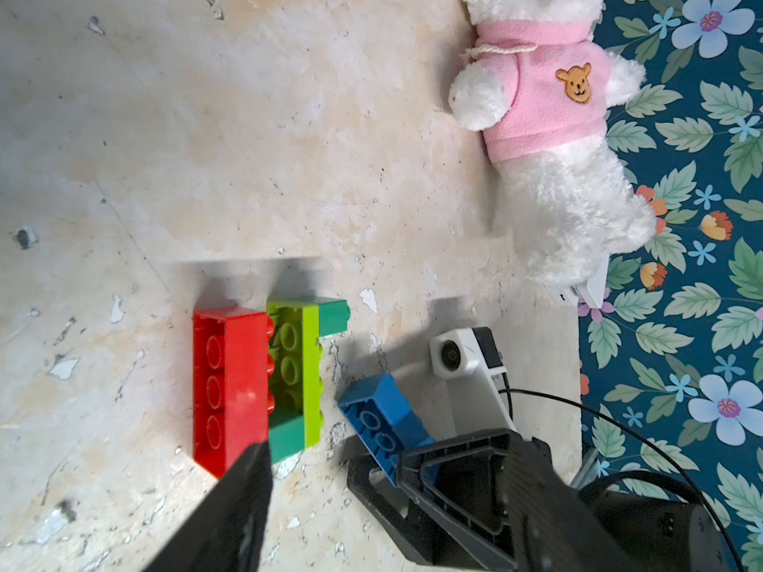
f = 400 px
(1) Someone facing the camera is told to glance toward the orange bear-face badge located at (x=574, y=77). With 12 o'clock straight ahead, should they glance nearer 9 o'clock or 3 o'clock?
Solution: 9 o'clock
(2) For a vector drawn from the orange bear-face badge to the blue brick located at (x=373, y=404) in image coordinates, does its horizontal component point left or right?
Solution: left
